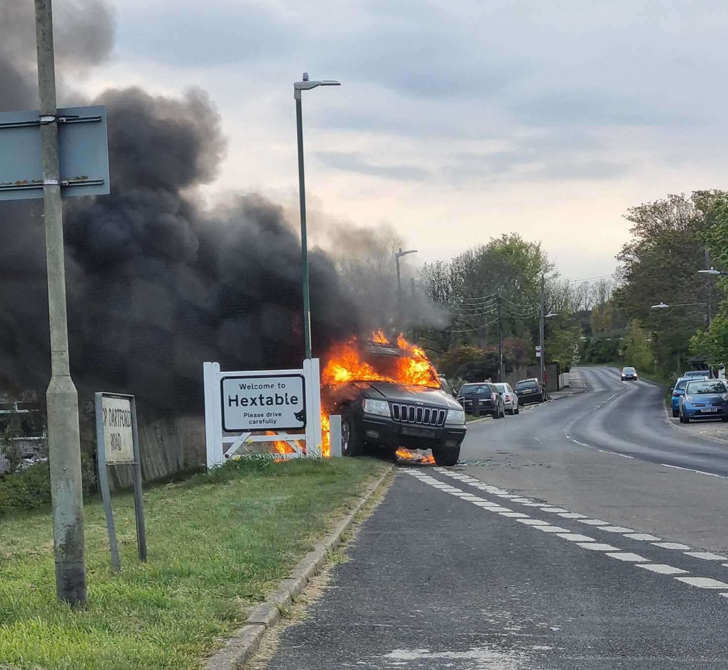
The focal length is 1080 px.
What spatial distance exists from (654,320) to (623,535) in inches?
2388

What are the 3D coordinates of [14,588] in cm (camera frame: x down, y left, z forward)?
(159, 220, 679)

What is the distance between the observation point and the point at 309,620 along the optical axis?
6.23 metres

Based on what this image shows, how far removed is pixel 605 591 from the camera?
7250 millimetres

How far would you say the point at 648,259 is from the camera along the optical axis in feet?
232

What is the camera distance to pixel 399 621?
626cm

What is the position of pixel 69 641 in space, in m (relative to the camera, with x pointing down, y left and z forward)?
(1.45, 1.39, 5.09)

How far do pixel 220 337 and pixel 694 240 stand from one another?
47.3m

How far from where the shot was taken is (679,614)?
6.42 meters

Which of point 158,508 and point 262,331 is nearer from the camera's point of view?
point 158,508

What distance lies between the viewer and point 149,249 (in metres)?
28.3

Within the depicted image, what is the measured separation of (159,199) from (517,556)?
2120 centimetres

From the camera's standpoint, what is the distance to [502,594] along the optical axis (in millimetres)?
7156

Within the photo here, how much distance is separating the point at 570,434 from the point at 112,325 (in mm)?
15118

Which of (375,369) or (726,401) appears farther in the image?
(726,401)

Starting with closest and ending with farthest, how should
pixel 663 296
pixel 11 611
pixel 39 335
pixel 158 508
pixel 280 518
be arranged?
pixel 11 611
pixel 280 518
pixel 158 508
pixel 39 335
pixel 663 296

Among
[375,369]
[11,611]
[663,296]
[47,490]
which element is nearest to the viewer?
[11,611]

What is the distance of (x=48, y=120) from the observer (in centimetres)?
616

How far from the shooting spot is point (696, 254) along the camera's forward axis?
6831 cm

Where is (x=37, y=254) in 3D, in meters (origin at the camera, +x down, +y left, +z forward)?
(-2.04, 8.22, 27.14)

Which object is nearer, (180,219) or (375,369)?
(375,369)

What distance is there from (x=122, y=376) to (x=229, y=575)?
73.5 feet

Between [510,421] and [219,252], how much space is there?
19.6 meters
